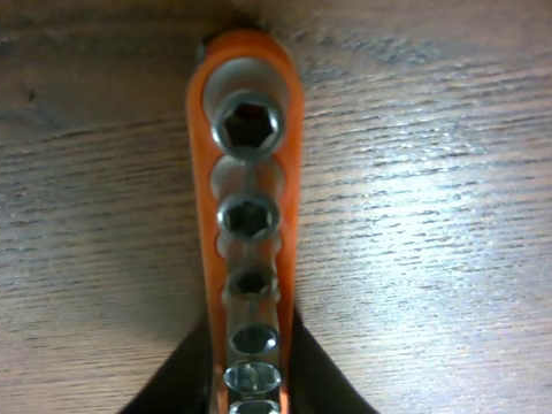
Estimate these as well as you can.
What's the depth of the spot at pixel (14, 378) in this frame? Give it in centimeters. 10.0 centimeters.
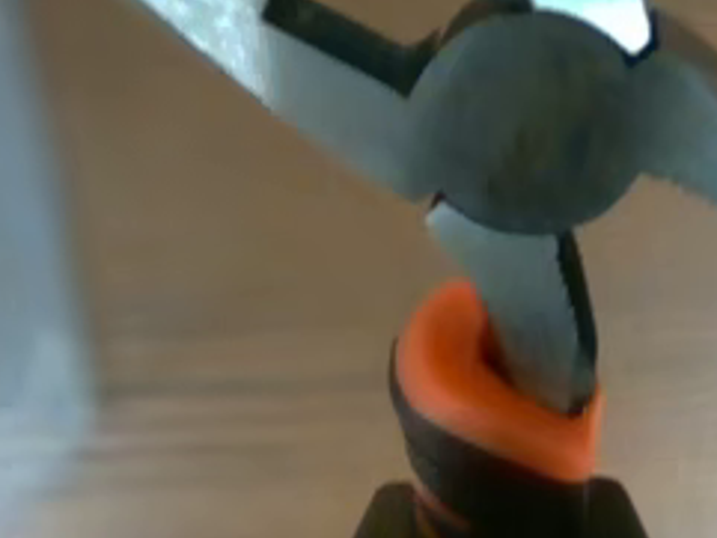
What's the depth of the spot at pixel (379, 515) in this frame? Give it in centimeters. 8.7 centimeters.
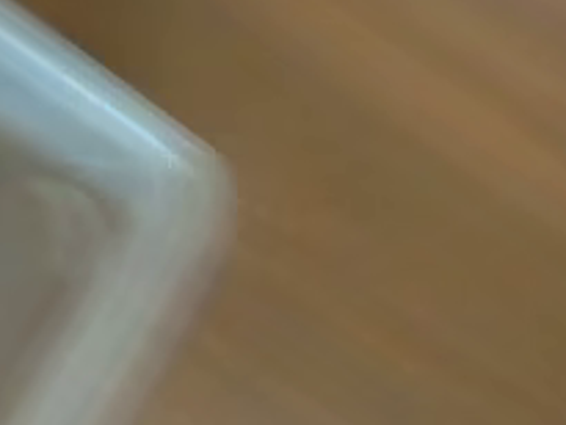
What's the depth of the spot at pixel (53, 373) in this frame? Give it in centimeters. 35.2 centimeters.
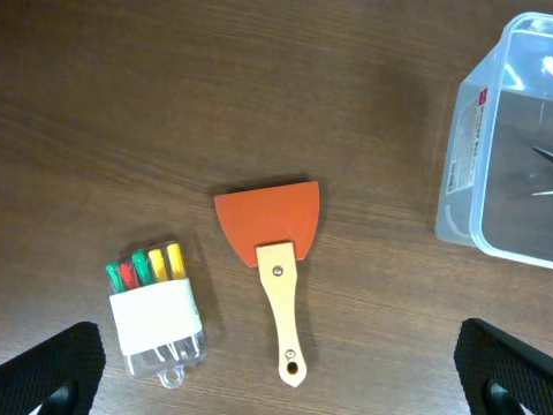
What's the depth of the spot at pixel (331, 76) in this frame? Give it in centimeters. 37.7 centimeters.
